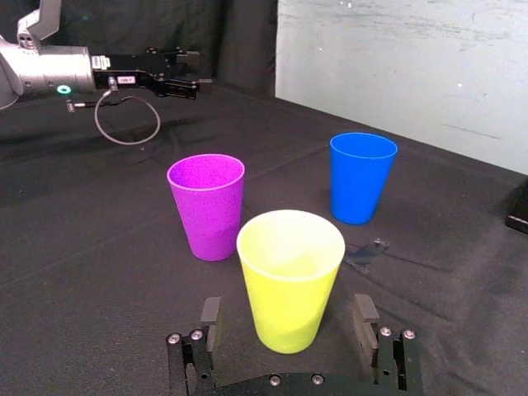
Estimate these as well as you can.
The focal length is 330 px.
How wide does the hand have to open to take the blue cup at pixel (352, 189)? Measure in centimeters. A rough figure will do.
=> Somewhere near 5 centimeters.
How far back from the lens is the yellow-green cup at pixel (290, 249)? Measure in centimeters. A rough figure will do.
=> The yellow-green cup at pixel (290, 249) sits about 22 centimeters away.
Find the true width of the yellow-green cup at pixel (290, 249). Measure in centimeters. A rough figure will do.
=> Somewhere near 5 centimeters.
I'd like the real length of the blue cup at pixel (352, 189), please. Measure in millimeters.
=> Approximately 95 millimeters.
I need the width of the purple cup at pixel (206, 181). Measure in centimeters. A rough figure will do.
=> Roughly 5 centimeters.
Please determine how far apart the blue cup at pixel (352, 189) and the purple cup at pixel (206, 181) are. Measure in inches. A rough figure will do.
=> The distance is about 5 inches.
